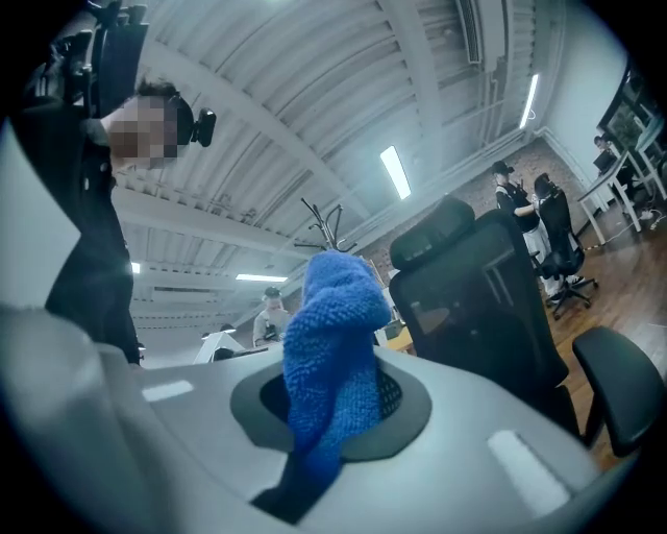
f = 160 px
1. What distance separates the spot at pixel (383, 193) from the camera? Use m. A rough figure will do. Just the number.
2.7
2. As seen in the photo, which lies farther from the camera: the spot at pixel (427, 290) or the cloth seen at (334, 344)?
spot at pixel (427, 290)
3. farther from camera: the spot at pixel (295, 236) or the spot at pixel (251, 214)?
spot at pixel (295, 236)
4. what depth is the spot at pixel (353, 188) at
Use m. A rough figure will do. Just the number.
2.5
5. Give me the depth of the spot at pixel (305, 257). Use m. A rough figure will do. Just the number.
3.6
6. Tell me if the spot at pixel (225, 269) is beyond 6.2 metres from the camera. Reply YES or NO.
NO
